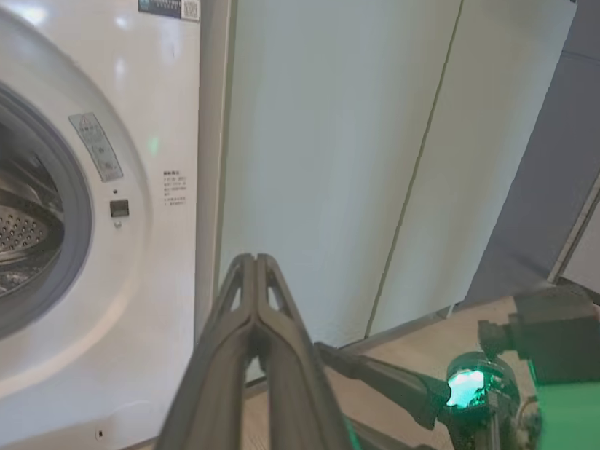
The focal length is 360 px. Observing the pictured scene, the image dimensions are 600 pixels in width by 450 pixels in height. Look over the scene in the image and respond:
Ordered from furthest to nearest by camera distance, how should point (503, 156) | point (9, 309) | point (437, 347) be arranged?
1. point (437, 347)
2. point (503, 156)
3. point (9, 309)

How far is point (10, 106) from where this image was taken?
31.4 centimetres

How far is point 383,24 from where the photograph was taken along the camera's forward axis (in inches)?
20.25

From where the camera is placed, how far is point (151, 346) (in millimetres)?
514

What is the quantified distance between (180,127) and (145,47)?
0.089 metres

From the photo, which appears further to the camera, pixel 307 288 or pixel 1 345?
pixel 307 288

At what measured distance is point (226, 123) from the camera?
0.443 m

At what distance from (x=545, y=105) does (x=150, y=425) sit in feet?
3.492

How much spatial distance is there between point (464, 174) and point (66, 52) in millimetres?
746

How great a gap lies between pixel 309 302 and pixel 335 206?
0.195 m

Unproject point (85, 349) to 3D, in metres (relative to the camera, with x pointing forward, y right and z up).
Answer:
(0.462, -0.291, -0.169)

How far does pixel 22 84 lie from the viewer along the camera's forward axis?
314 mm

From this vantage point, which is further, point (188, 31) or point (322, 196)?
point (322, 196)

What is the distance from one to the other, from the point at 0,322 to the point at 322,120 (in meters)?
0.498

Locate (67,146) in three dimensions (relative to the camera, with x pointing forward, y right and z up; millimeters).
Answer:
(359, -248, 84)

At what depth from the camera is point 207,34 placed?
390 mm

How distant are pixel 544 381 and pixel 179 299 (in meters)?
0.453

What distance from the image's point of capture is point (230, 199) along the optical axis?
48.9 centimetres

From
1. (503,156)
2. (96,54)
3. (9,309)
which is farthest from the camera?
(503,156)

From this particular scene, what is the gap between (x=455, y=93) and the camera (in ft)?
2.193

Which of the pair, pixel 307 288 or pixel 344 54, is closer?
pixel 344 54

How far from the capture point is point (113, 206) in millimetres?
415

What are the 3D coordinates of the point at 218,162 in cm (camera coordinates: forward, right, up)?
(46.0, -10.6, 8.2)
